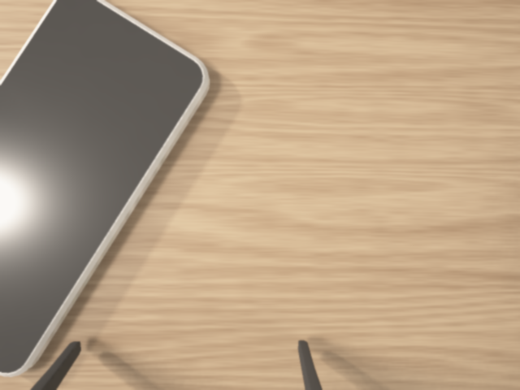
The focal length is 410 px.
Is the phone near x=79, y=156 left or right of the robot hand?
Left

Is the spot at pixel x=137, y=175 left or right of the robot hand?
Left

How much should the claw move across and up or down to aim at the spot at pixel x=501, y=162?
Right 12.9 cm; up 6.7 cm

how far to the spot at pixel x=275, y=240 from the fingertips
5.3 cm

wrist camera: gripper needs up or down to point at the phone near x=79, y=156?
Up

